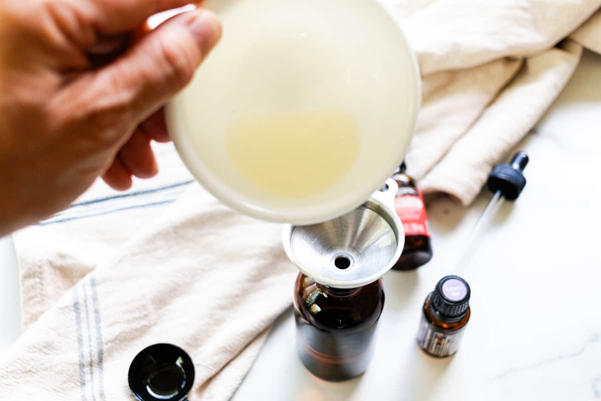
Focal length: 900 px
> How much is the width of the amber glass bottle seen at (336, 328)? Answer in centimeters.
4.9
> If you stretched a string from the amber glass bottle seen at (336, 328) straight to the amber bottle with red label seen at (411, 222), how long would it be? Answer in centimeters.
9.3
